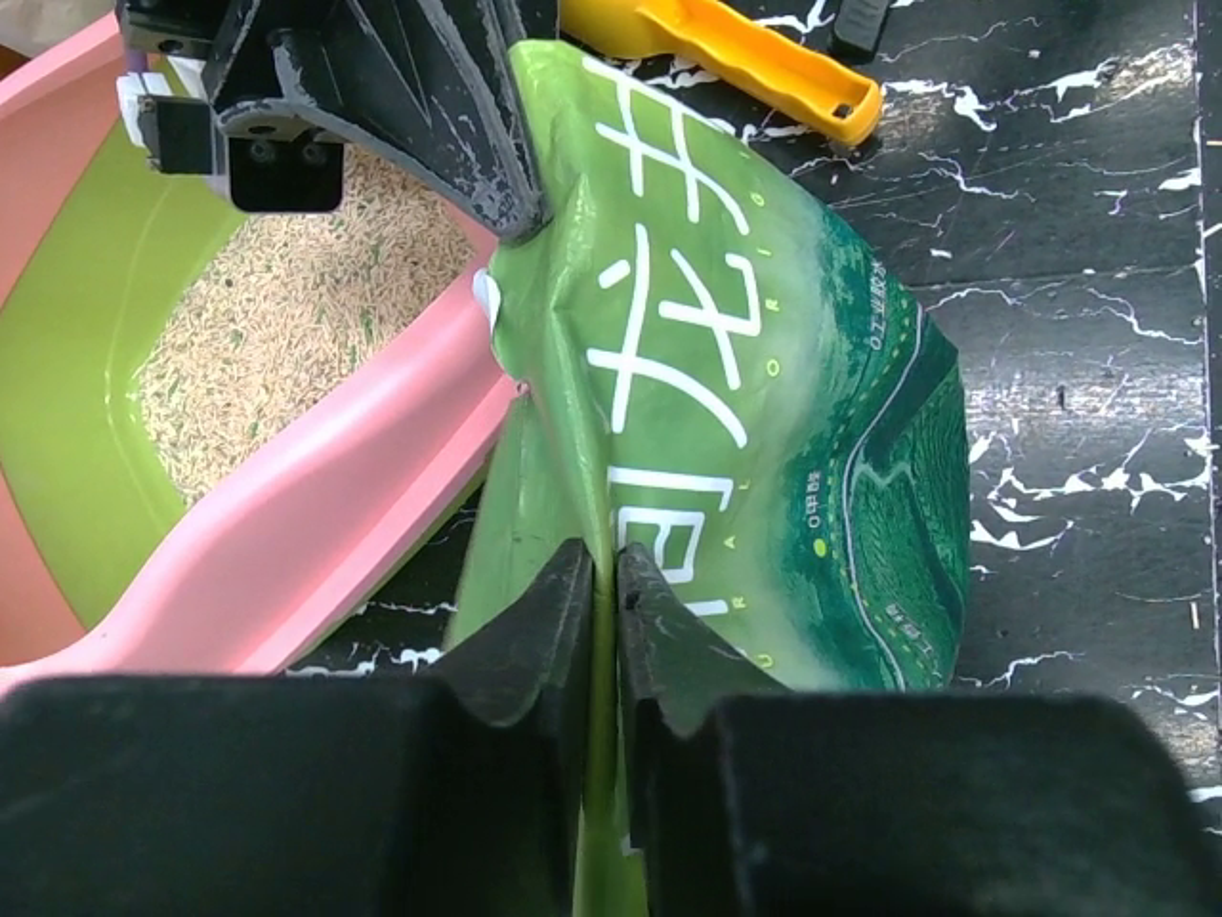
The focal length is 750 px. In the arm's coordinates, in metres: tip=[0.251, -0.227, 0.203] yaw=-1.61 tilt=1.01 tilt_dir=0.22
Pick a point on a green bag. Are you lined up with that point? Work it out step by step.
Green bag: at (739, 409)
Where the gripper would land, going straight down: (772, 550)
Error right in the picture ≈ 0.024 m, after correcting for the viewing angle (in raw pixels, the point is left of the landing spot)
Error up in the picture ≈ 0.032 m
Picture right, in the arm's axes = (cos(yaw), sin(yaw)) = (cos(-1.61), sin(-1.61)) = (-0.039, -0.999)
Picture up, in the arm's axes = (-sin(yaw), cos(yaw)) = (0.999, -0.039)
Move = error right * picture right + error up * picture up = 0.024 * (-0.039, -0.999) + 0.032 * (0.999, -0.039) = (0.031, -0.025) m
New position = tip + move = (0.251, -0.227) + (0.031, -0.025) = (0.282, -0.252) m
Length of the move = sqrt(0.031^2 + (-0.025)^2) = 0.040 m
Lined up (within 0.02 m)? 0.040 >= 0.02, so no
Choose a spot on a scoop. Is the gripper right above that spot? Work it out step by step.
Scoop: at (799, 81)
Where the gripper would land, going straight down: (772, 550)
Error right in the picture ≈ 0.017 m
Error up in the picture ≈ 0.198 m
Picture right, in the arm's axes = (cos(yaw), sin(yaw)) = (cos(-1.61), sin(-1.61)) = (-0.039, -0.999)
Picture up, in the arm's axes = (-sin(yaw), cos(yaw)) = (0.999, -0.039)
Move = error right * picture right + error up * picture up = 0.017 * (-0.039, -0.999) + 0.198 * (0.999, -0.039) = (0.197, -0.025) m
New position = tip + move = (0.251, -0.227) + (0.197, -0.025) = (0.448, -0.252) m
Length of the move = sqrt(0.197^2 + (-0.025)^2) = 0.199 m
Lined up (within 0.02 m)? 0.199 >= 0.02, so no
